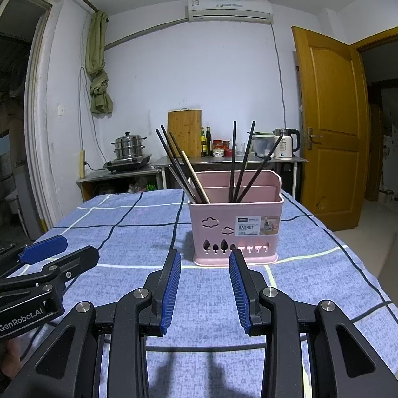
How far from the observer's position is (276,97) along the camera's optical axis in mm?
1583

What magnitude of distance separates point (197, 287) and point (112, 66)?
2127 mm

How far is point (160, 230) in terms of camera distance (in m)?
0.444

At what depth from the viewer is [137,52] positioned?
147.3 centimetres

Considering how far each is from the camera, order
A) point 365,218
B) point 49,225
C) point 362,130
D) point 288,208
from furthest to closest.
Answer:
point 365,218
point 362,130
point 49,225
point 288,208

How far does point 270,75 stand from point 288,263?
1.866 metres

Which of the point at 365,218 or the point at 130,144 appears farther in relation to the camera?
the point at 365,218

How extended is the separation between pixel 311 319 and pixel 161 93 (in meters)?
1.920

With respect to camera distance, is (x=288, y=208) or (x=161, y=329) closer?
(x=161, y=329)

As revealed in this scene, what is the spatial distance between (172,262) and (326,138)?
1.731 m

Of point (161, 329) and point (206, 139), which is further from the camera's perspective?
point (206, 139)

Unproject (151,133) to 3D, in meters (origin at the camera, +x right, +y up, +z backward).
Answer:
(-0.444, 0.623, -1.740)

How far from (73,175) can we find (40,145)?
1.292 feet

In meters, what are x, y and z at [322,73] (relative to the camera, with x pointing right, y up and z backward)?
(1.039, 1.085, -1.153)

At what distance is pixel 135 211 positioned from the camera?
1.879 ft

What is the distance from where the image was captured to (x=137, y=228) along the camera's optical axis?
45.8 centimetres

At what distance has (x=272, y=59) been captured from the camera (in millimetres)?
1454

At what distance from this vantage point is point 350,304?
177 millimetres

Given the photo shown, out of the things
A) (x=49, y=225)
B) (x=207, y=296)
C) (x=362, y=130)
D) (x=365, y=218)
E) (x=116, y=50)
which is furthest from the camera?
(x=365, y=218)

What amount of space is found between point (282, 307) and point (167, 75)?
1.956 m

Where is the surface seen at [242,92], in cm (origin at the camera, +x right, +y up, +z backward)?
(39.4, 99.7, -159.0)

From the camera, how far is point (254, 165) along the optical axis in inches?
64.45

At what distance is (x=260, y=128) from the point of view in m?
1.685
